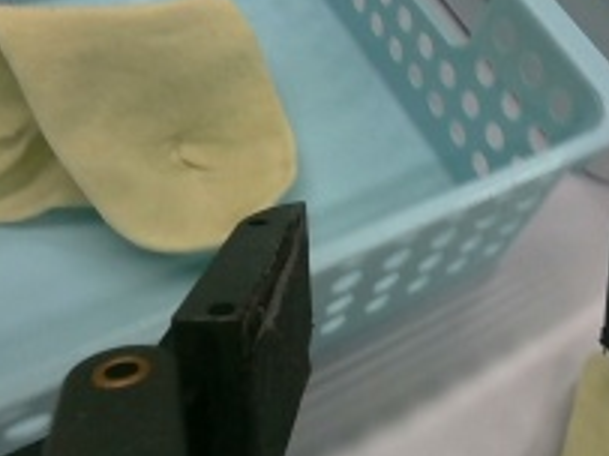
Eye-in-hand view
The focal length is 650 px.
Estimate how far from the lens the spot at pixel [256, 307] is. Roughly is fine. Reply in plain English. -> The estimated depth of the spot at pixel [256, 307] from the camera is 8 centimeters.
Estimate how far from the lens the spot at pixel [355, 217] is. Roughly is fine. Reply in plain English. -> The estimated depth of the spot at pixel [355, 217] from the camera is 24 centimeters.
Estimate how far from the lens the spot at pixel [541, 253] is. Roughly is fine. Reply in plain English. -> The estimated depth of the spot at pixel [541, 253] from the camera is 23 centimeters.
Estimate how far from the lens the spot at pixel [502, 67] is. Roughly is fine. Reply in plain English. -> The estimated depth of the spot at pixel [502, 67] from the camera is 20 centimeters.
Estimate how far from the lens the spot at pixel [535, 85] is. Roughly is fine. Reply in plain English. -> The estimated depth of the spot at pixel [535, 85] from the camera is 19 centimeters.
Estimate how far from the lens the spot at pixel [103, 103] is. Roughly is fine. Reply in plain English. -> The estimated depth of the spot at pixel [103, 103] from the camera is 21 centimeters.
